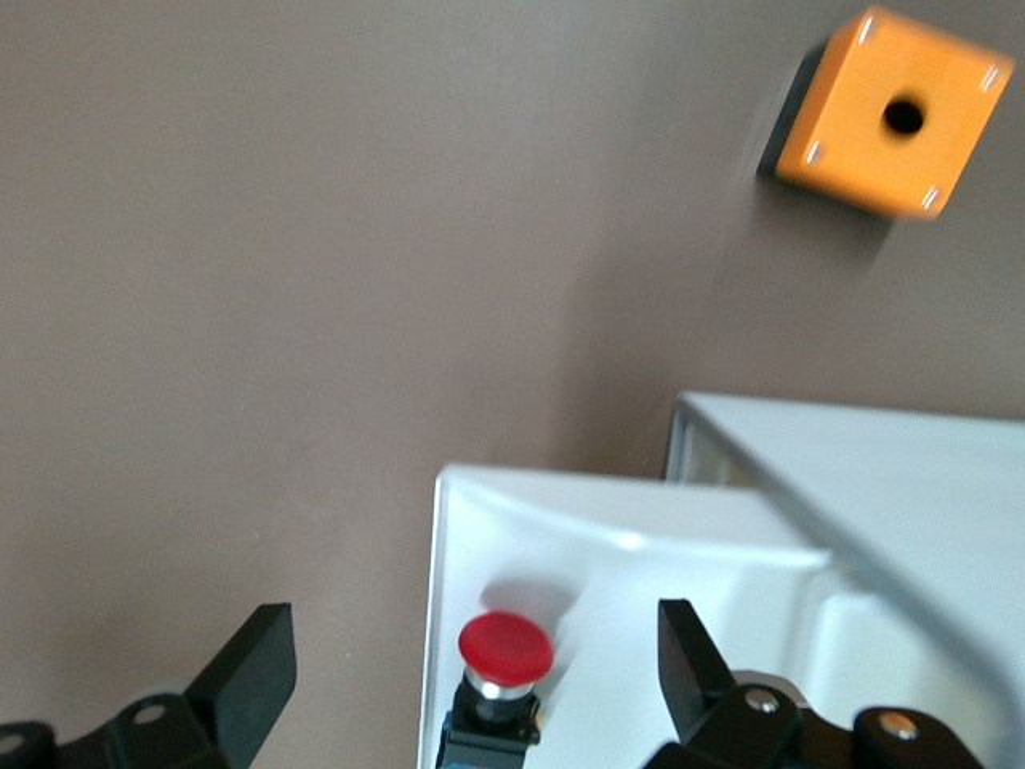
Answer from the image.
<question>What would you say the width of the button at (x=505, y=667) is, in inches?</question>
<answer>Best guess: 1.5 in.</answer>
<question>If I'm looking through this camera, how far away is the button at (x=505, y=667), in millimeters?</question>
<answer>About 249 mm from the camera.</answer>
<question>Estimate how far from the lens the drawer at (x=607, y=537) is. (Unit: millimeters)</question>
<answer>The camera is 222 mm from the drawer at (x=607, y=537).</answer>
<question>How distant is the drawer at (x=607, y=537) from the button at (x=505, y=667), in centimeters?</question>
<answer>It's about 7.5 cm.</answer>
